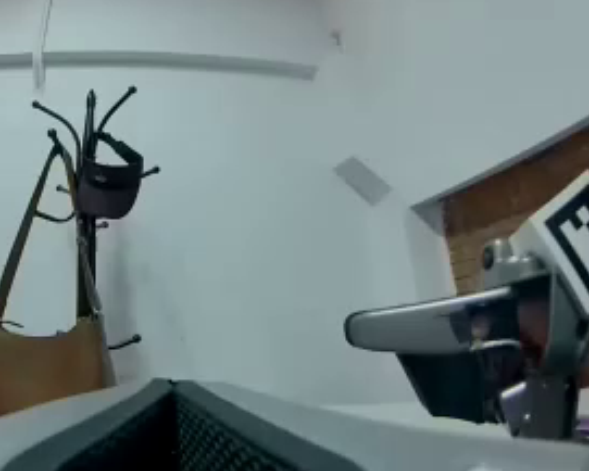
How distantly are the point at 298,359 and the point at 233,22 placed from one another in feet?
4.969

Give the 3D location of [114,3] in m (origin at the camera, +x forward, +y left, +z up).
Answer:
(1.164, 0.756, 1.113)

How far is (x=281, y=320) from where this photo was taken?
1.181m

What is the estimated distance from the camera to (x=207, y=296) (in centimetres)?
108.5

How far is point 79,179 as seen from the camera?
2.113ft

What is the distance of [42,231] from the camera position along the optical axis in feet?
2.871

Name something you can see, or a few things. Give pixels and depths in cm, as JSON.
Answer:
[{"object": "bag", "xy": [40, 363], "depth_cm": 44.1}]

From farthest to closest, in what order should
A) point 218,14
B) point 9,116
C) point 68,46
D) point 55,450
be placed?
point 218,14, point 68,46, point 9,116, point 55,450

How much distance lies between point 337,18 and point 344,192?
989 millimetres

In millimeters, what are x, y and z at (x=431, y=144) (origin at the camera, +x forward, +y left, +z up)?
(1289, -536, 339)

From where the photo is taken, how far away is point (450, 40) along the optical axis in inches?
46.33

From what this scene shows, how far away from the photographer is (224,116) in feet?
4.289

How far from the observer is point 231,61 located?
1368 millimetres

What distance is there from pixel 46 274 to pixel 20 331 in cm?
21.0

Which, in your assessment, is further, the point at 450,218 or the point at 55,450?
the point at 450,218

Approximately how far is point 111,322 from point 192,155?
0.692 metres

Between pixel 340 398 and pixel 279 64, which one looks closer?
pixel 340 398

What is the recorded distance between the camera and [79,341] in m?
0.476
